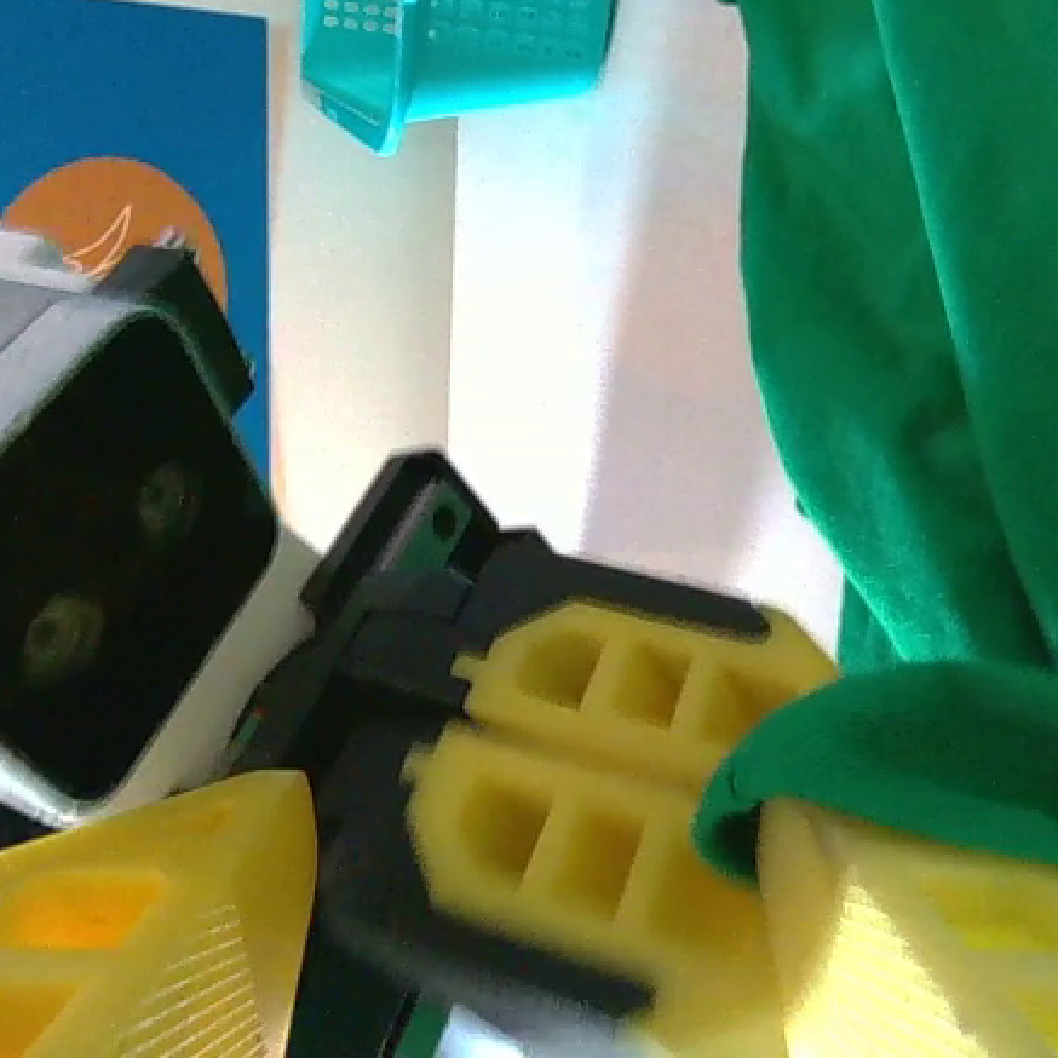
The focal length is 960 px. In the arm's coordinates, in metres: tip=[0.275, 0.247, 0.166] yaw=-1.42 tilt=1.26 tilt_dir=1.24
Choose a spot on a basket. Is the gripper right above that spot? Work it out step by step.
Basket: pixel (449, 6)
Going straight down, the gripper lands at: (686, 798)
Error right in the image: about -0.281 m
Error up in the image: about 0.219 m
Image right, in the arm's axes = (cos(yaw), sin(yaw)) = (cos(-1.42), sin(-1.42)) = (0.150, -0.989)
Image up, in the arm's axes = (-sin(yaw), cos(yaw)) = (0.989, 0.150)
Move = error right * image right + error up * image up = -0.281 * (0.150, -0.989) + 0.219 * (0.989, 0.150) = (0.174, 0.311) m
New position = tip + move = (0.275, 0.247) + (0.174, 0.311) = (0.449, 0.558) m
Length of the move = sqrt(0.174^2 + 0.311^2) = 0.356 m
Lined up (within 0.02 m)? 0.356 >= 0.02, so no
